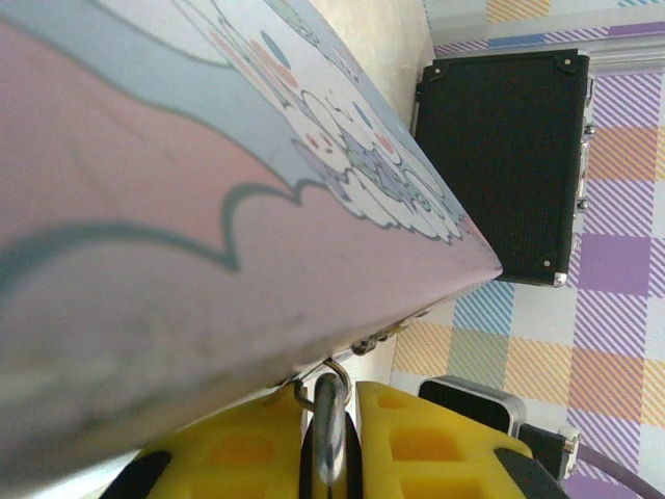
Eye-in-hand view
Operator: What's the camera's distance to the surface at (473, 62)? No need to be exact.
Robot: Approx. 55 centimetres
Operator: How far does the surface at (606, 130) lie from the point of view of this shot? No need to be exact.
Robot: Approx. 65 centimetres
Operator: Check whether the surface at (605, 167) lies at a greater depth than the surface at (534, 256). True or false?
Robot: True
Operator: Give the depth of the surface at (510, 319) relative to the camera. No need to be exact.
Robot: Approx. 64 centimetres
Operator: Work out whether the surface at (396, 25) or the surface at (587, 182) is the more distant one.
Robot: The surface at (587, 182)
